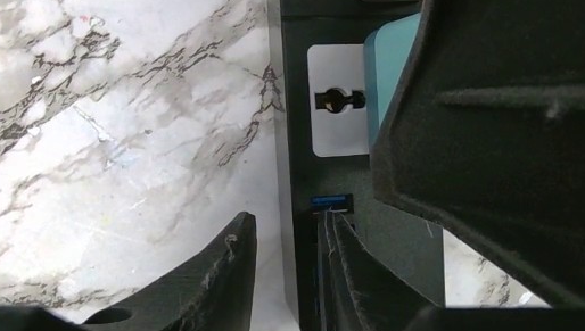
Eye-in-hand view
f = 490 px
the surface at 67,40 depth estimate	6.9 inches
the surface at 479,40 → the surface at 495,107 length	0.4 inches
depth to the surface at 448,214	3.4 inches
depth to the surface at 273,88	7.2 inches
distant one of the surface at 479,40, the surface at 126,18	the surface at 126,18
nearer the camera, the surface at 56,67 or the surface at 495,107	the surface at 495,107
